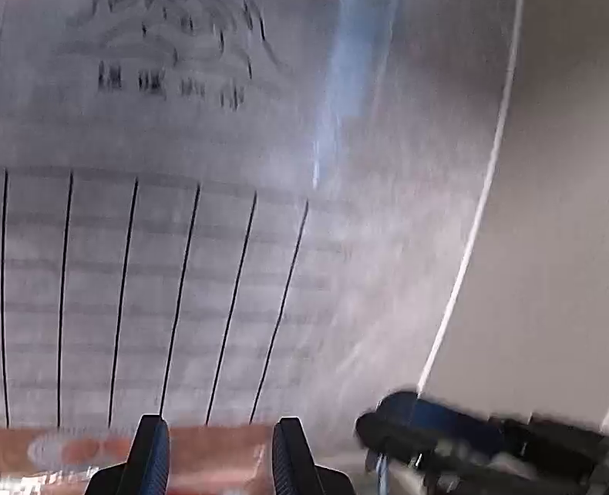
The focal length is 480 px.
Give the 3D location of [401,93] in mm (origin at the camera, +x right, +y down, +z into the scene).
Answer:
(78, -120, 352)

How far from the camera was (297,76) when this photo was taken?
30.9cm

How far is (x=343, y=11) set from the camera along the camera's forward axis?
12.15 inches

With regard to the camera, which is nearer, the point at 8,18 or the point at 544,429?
the point at 544,429

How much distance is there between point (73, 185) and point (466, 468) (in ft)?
0.84

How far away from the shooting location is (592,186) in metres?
0.33

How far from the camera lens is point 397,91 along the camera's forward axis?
349 mm

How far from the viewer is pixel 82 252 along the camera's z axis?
0.913 ft

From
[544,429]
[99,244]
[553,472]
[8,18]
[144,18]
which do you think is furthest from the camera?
[99,244]

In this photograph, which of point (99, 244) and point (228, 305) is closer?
point (99, 244)

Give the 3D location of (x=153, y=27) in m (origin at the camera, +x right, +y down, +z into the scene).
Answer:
(-0.085, -0.136, 0.255)

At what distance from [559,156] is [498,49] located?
11.2cm

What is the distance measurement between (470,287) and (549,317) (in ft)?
0.31

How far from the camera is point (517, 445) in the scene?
7.36 inches

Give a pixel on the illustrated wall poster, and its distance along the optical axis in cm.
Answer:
[62,92], 24.2 cm

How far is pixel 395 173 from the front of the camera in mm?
372

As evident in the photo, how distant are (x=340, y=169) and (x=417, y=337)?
19.5cm

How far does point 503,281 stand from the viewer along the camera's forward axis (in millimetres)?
404
